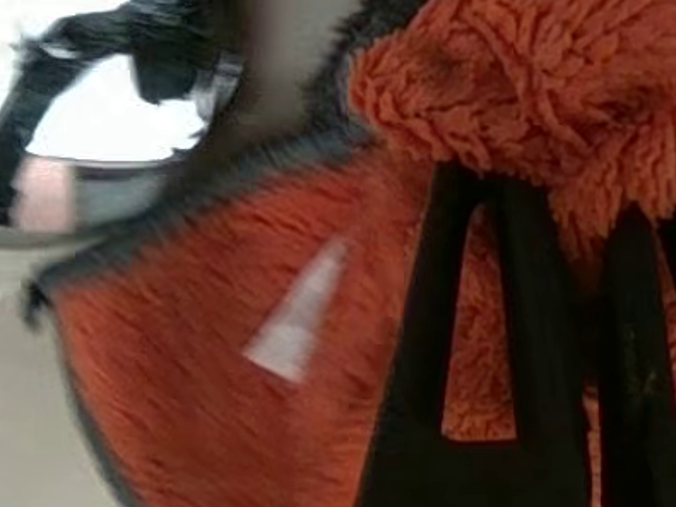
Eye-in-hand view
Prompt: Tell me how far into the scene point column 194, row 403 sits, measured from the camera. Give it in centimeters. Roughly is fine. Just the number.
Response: 15

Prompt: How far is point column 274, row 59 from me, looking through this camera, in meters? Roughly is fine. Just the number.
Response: 0.16

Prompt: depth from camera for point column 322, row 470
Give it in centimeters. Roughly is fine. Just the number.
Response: 15

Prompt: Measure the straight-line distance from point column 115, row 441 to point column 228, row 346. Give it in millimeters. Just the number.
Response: 20

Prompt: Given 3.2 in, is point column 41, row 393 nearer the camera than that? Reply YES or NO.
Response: NO

